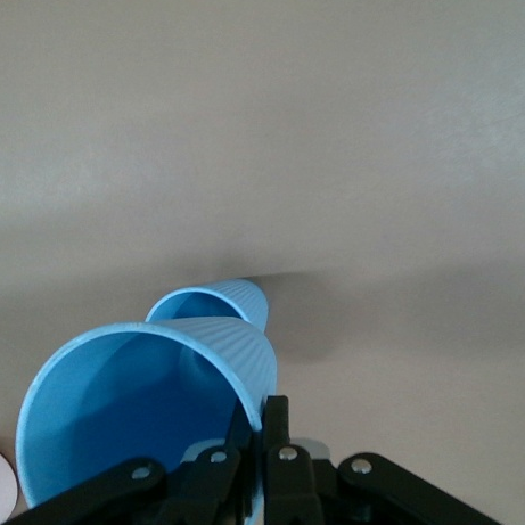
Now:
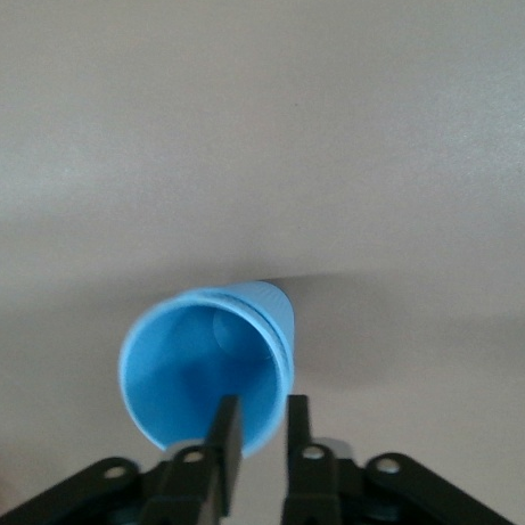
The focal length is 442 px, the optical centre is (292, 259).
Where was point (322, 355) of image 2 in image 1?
[291, 339]
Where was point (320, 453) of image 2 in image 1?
on the gripper
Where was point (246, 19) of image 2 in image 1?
[224, 64]
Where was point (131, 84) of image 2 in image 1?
[131, 117]
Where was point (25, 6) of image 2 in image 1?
[42, 52]
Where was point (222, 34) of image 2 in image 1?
[205, 76]
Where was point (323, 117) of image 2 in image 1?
[288, 145]
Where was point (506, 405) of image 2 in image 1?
[440, 379]
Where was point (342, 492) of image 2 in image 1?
on the gripper
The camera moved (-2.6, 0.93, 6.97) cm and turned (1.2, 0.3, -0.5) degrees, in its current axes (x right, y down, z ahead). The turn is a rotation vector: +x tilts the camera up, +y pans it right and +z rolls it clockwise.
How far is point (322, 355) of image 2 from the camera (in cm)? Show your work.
Match in image 1: (291, 339)
Lens distortion: small
Corrected for the turn = (291, 339) rotated by (-1.2, -0.3, 0.5) degrees = (288, 349)
Shift in x = 288 - 322 = -34 px
Pixels from centre = 288 - 292 = -4 px
Depth = (focal length * move right - pixels from centre * move ahead) / shift = (442 * (-2.6) - (-4) * 6.97) / (-34) = (-1149.2 - (-27.88)) / (-34) = -1121.32 / (-34) = 33.0 cm
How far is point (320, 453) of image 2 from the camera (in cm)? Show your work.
Match in image 1: it moves with the camera, so can't triangulate
Estimated depth ~ 11.7 cm
